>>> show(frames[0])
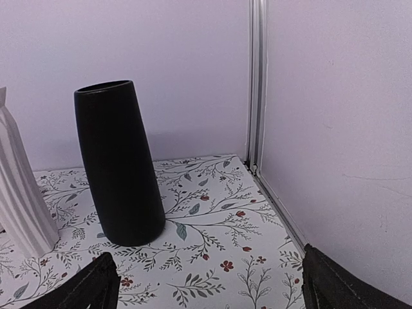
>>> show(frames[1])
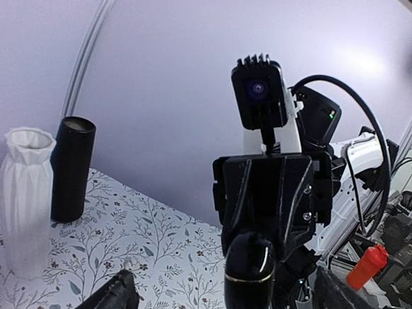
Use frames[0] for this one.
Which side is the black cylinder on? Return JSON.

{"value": "left"}

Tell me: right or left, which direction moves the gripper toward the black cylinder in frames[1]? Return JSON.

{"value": "left"}

